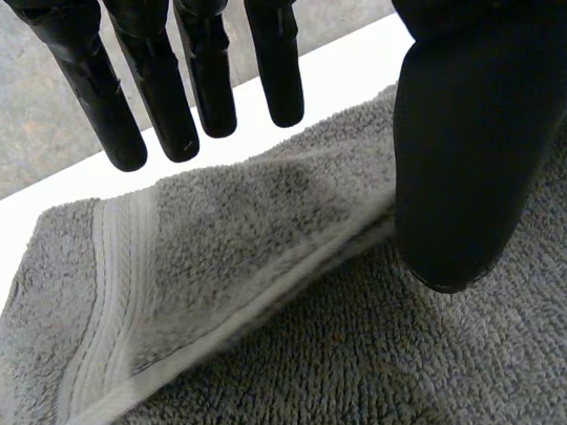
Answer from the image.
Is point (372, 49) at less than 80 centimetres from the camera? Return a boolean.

True

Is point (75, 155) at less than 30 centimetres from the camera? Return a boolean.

False

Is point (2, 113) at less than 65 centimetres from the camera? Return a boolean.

True

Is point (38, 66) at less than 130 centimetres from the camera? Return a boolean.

True

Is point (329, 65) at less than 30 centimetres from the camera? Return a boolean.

False

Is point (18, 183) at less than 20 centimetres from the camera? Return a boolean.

False

